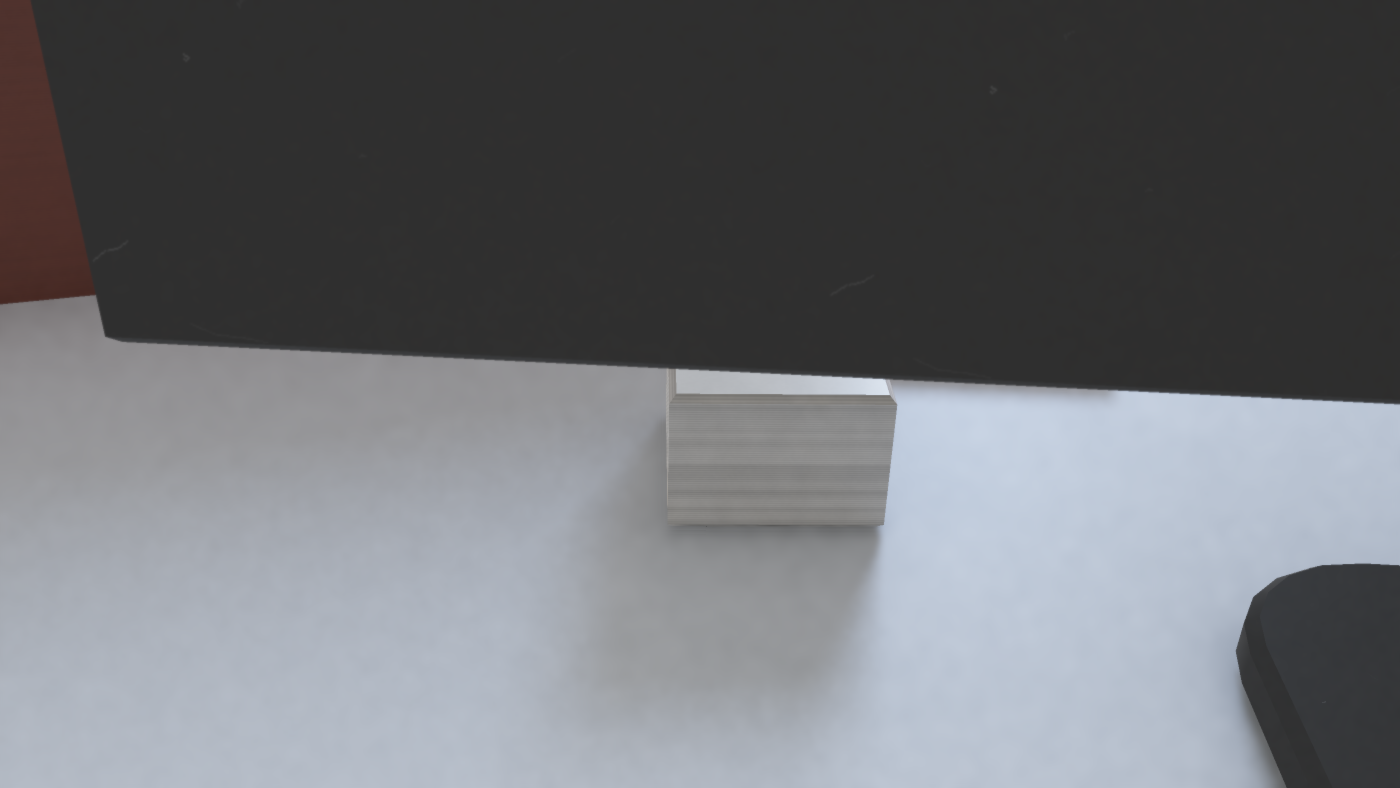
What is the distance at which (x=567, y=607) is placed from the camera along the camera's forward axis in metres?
0.231

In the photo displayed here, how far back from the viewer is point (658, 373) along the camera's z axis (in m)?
0.304

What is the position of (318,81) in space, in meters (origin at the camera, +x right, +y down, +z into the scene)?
(-0.031, -0.025, 0.109)

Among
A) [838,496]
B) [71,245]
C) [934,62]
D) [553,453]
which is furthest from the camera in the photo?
[71,245]

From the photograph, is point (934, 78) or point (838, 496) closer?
point (934, 78)

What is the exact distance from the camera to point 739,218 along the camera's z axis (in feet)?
0.371

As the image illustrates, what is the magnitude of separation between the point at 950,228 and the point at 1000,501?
15.9 centimetres

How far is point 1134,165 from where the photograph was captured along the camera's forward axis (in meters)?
0.109

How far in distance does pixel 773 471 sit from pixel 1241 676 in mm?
86

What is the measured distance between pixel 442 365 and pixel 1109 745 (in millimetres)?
168

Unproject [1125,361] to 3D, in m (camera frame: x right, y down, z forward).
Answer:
(0.037, -0.003, 0.118)

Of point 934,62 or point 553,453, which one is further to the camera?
point 553,453

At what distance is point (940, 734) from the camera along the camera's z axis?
0.207 metres

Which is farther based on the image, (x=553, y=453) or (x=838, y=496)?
(x=553, y=453)

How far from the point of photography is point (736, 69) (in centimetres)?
10.7

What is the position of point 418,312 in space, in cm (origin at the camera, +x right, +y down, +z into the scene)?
(-2.5, -0.7, 11.9)

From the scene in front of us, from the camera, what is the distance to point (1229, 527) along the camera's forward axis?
257mm

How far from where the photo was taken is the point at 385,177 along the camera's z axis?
0.371ft

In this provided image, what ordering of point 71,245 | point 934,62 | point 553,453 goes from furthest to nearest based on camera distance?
point 71,245, point 553,453, point 934,62

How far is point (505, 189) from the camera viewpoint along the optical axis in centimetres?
11.3

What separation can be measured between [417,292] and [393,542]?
137 millimetres

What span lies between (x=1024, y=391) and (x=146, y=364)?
7.79 inches

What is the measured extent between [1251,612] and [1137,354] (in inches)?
4.84
